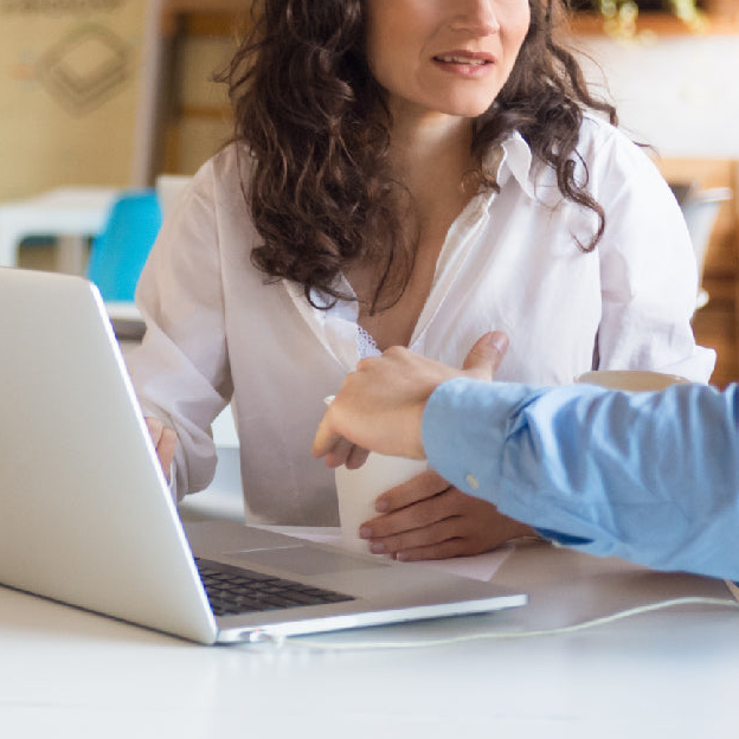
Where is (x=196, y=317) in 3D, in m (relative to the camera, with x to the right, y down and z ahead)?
(-0.17, -0.05, 1.62)

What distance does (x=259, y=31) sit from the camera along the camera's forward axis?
1.76 m

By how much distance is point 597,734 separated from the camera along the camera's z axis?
85 cm

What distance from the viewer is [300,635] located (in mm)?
1014

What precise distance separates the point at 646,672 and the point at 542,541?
37 cm

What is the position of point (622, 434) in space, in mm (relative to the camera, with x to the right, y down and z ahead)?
(140, 36, 902)

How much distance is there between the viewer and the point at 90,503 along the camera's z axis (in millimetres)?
1000

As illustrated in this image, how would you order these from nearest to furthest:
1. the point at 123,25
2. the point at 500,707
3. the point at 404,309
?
the point at 500,707
the point at 404,309
the point at 123,25

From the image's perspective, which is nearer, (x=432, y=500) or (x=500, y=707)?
(x=500, y=707)

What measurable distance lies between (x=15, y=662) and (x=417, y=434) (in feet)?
0.89

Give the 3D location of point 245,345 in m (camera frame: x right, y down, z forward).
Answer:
(-0.12, -0.02, 1.61)

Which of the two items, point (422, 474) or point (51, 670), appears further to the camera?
point (422, 474)

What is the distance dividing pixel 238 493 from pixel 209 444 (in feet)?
2.38

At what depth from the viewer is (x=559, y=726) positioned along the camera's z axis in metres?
0.86

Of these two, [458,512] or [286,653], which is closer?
[286,653]

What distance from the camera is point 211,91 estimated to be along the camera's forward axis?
593cm

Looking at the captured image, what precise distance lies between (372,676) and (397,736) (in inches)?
3.9

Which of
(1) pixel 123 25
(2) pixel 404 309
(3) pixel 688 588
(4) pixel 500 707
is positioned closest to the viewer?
(4) pixel 500 707

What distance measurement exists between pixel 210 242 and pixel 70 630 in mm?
663

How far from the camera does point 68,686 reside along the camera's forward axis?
3.06ft

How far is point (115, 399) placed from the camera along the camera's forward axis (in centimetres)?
94

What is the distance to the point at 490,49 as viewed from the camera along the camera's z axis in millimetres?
1562

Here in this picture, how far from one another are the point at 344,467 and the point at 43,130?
515 cm
